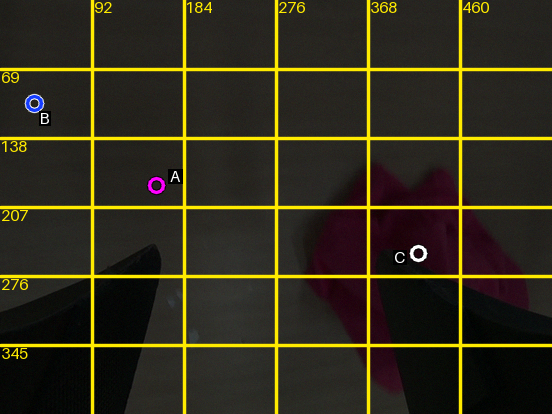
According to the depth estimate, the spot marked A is 32.5 centimeters from the camera.
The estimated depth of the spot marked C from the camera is 30.6 centimeters.
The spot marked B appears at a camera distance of 29.8 centimeters.
